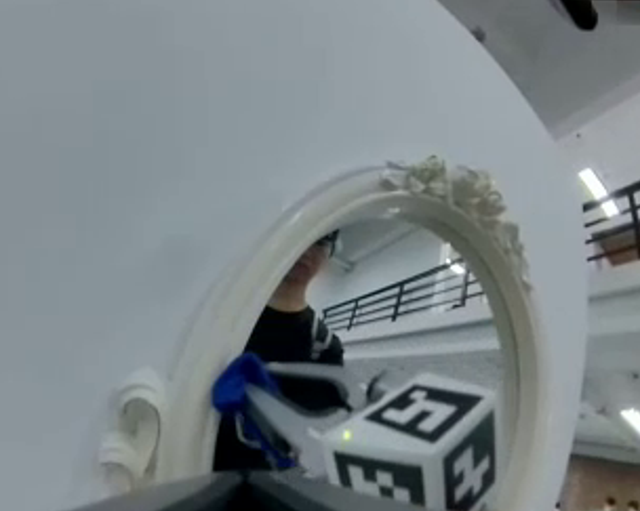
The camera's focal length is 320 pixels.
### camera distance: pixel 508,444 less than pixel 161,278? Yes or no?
no

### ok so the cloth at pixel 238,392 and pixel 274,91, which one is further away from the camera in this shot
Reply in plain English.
Pixel 274,91.

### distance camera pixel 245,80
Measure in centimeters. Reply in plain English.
Close to 38.6 centimeters.

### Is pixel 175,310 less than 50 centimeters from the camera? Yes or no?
yes

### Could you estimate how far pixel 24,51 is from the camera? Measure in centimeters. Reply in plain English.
I'd estimate 29.3 centimeters.

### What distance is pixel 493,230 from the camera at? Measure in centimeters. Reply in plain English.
Roughly 46.9 centimeters.

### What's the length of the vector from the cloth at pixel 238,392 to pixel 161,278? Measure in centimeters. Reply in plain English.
Looks like 12.9 centimeters.

